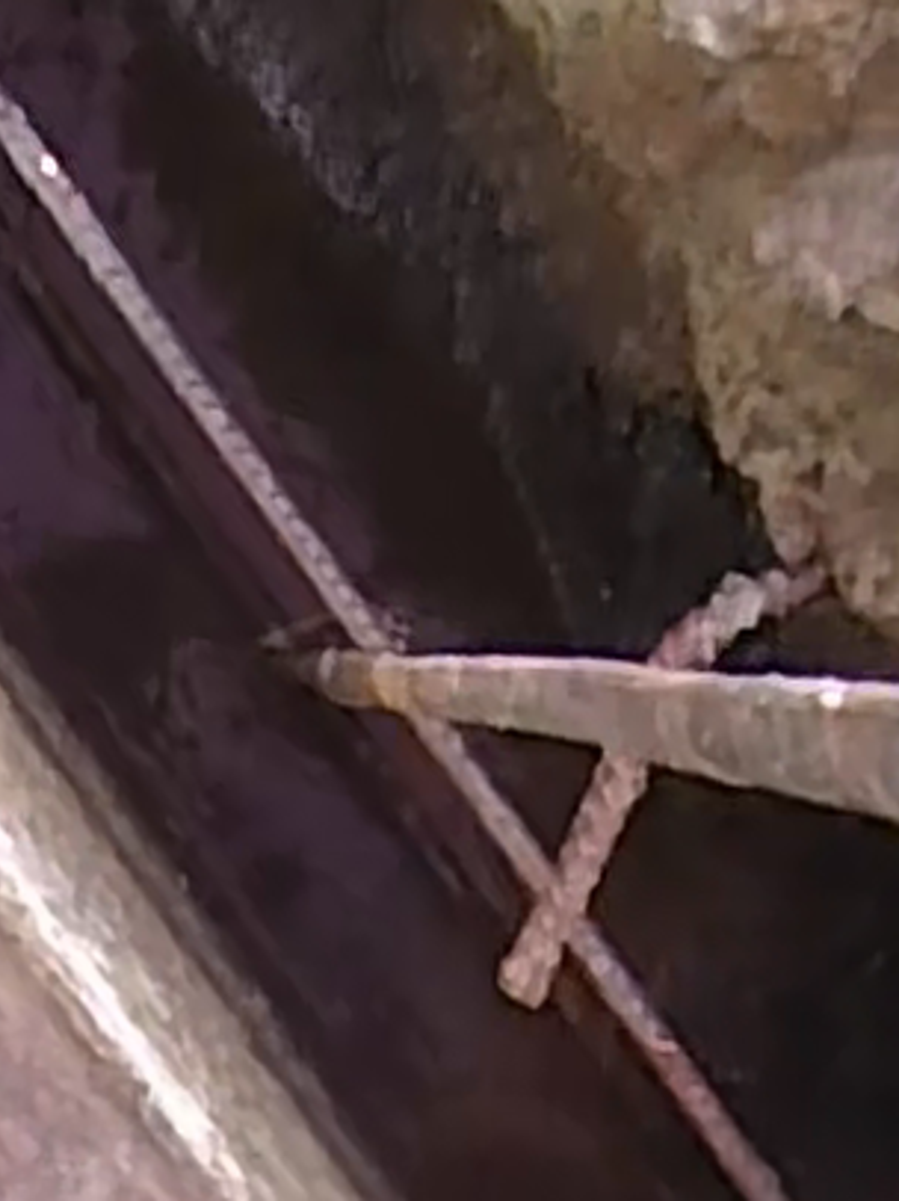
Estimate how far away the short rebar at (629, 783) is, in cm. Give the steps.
Opposite edges: (783, 567), (499, 988)
True span ≈ 11.3 cm
Span in the image = √((783 - 499)² + (988 - 567)²) = 508 px
Focal length ≈ 2100 px
Depth = focal length · true span / span in the image = 2100 · 11.3 / 508 = 46.7 cm
